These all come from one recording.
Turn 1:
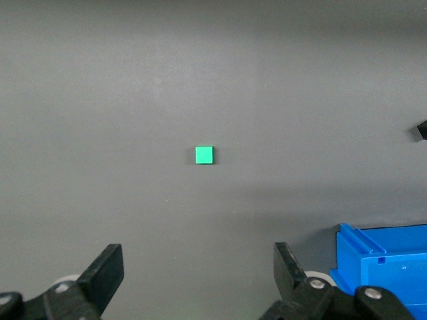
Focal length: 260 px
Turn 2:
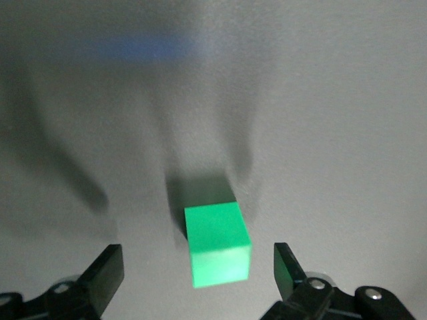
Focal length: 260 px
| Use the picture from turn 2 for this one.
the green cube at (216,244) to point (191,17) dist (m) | 0.111 |
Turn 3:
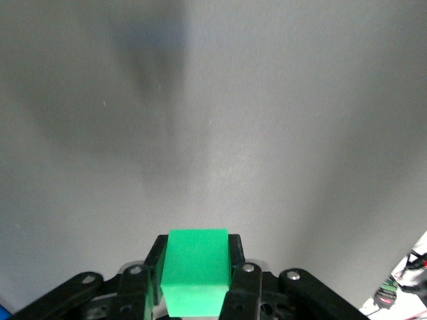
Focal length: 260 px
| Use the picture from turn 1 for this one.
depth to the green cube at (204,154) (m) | 0.553 |
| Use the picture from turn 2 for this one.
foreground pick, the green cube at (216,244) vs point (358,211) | green cube at (216,244) |
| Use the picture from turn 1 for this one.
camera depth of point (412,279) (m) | 0.608 |
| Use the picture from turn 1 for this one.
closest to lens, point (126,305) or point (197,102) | point (197,102) |
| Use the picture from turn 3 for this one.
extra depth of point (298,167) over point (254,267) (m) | 0.157 |
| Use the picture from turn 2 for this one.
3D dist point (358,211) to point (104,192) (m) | 0.180 |
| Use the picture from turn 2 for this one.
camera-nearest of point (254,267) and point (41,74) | point (41,74) |
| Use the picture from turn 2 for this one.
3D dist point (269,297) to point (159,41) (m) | 0.245 |
